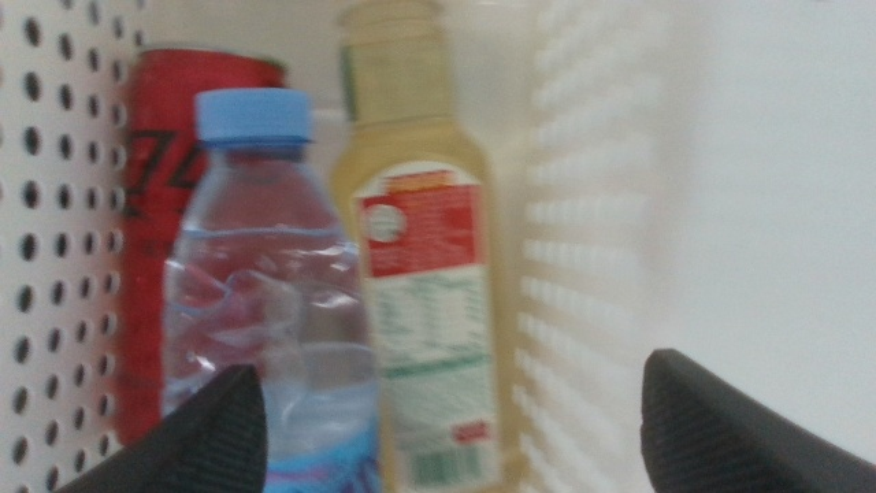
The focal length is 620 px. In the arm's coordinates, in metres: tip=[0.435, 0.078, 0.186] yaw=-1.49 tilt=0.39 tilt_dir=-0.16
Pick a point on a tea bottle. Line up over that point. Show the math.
Tea bottle: at (418, 274)
Going straight down, the gripper lands at: (425, 340)
Gap right in the picture: about -0.002 m
Gap up in the picture: about 0.023 m
Picture right, in the arm's axes = (cos(yaw), sin(yaw)) = (cos(-1.49), sin(-1.49)) = (0.081, -0.997)
Picture up, in the arm's axes = (-sin(yaw), cos(yaw)) = (0.997, 0.081)
Move = gap right * picture right + gap up * picture up = -0.002 * (0.081, -0.997) + 0.023 * (0.997, 0.081) = (0.023, 0.004) m
New position = tip + move = (0.435, 0.078) + (0.023, 0.004) = (0.458, 0.082) m
Distance to move = sqrt(0.023^2 + 0.004^2) = 0.023 m
Lined up to begin with (within 0.02 m)? 0.023 >= 0.02, so no
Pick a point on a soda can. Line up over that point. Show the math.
Soda can: at (158, 163)
Going straight down, the gripper lands at: (425, 340)
Gap right in the picture: about -0.092 m
Gap up in the picture: about 0.065 m
Picture right, in the arm's axes = (cos(yaw), sin(yaw)) = (cos(-1.49), sin(-1.49)) = (0.081, -0.997)
Picture up, in the arm's axes = (-sin(yaw), cos(yaw)) = (0.997, 0.081)
Move = gap right * picture right + gap up * picture up = -0.092 * (0.081, -0.997) + 0.065 * (0.997, 0.081) = (0.057, 0.097) m
New position = tip + move = (0.435, 0.078) + (0.057, 0.097) = (0.492, 0.175) m
Distance to move = sqrt(0.057^2 + 0.097^2) = 0.113 m
Lined up to begin with (within 0.02 m)? 0.113 >= 0.02, so no
